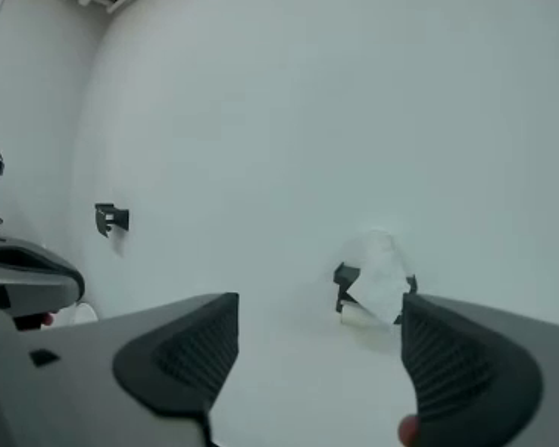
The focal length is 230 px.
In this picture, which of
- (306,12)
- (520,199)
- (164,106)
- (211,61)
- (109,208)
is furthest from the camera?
(109,208)

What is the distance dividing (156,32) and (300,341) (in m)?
1.469

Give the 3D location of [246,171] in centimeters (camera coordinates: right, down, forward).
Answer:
(-9.6, -14.2, 63.2)

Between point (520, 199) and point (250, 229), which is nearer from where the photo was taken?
point (520, 199)

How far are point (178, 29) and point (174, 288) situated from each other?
109.2 cm

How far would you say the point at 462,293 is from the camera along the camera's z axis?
15.49 inches

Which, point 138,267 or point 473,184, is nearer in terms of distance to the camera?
point 473,184

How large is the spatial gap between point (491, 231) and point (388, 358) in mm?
374

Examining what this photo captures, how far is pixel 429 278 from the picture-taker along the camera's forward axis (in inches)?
16.84

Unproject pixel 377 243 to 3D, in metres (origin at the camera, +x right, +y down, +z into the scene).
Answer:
(0.212, 0.048, 0.470)

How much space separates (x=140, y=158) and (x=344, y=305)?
960mm

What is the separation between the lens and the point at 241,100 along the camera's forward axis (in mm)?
627

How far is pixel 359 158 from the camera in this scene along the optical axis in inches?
18.88

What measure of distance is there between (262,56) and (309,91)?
21.9 cm

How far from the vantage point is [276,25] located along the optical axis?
1.817ft

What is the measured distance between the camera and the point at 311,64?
20.21 inches

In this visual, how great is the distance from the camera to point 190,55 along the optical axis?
74.2 cm

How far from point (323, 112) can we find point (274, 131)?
14.1 cm

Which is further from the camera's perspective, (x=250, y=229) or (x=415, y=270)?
(x=250, y=229)

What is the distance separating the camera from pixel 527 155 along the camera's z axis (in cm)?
29.4

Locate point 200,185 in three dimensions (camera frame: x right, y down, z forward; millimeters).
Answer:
(-254, -116, 722)

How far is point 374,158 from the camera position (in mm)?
463

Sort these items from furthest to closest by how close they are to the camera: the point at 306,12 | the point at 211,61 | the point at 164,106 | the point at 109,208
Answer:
the point at 109,208
the point at 164,106
the point at 211,61
the point at 306,12
